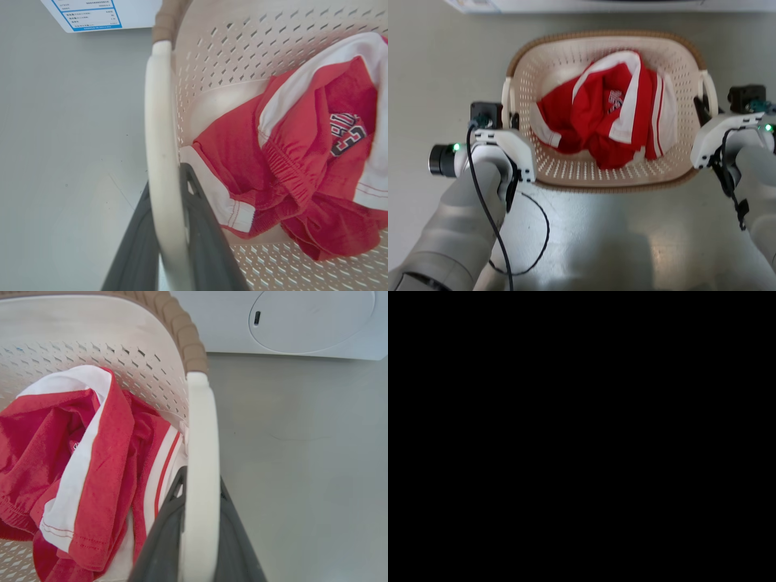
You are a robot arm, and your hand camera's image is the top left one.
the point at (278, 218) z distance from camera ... 16.3 cm.
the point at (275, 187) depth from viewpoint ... 16.3 cm.
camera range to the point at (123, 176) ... 23.7 cm.
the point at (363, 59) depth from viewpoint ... 17.1 cm.
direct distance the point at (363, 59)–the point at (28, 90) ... 35.6 cm.
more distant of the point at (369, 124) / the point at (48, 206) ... The point at (48, 206).
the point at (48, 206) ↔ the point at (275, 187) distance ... 25.3 cm.
